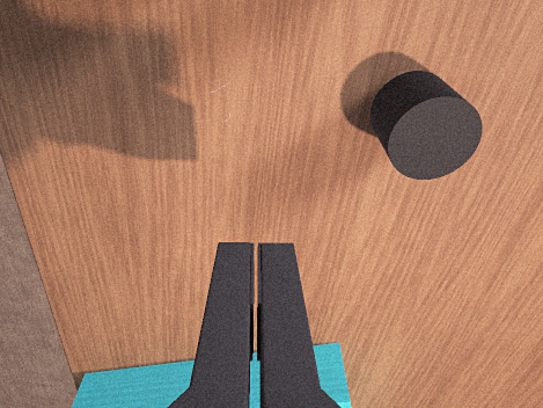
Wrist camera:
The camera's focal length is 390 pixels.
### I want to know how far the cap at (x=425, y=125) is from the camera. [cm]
13.2

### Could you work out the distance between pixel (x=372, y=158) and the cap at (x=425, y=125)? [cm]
4.0

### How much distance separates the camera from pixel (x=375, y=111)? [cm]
15.1

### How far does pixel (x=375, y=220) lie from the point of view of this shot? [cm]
19.0

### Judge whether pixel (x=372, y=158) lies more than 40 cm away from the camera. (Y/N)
N

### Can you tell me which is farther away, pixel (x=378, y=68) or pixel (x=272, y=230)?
pixel (x=272, y=230)

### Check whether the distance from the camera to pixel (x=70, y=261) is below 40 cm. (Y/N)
Y

